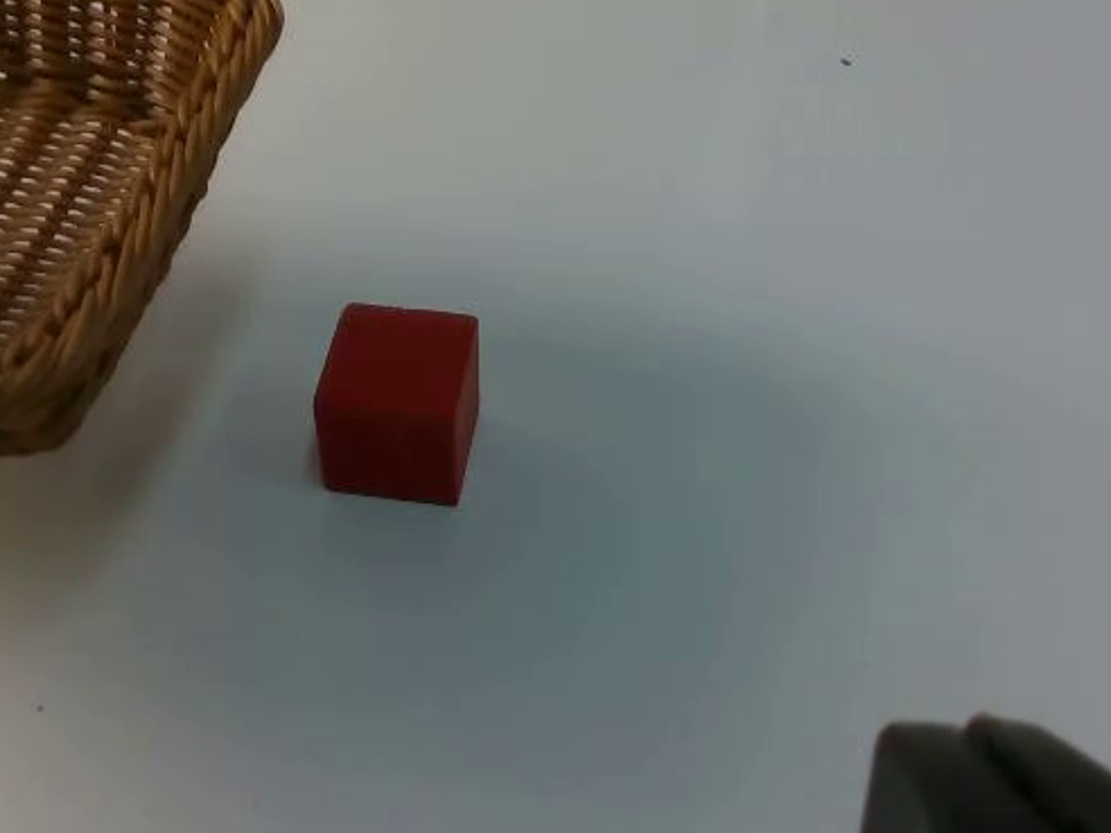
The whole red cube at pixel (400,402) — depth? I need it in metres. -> Approximately 0.460 metres.
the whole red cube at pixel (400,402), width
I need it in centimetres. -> 6.0 centimetres wide.
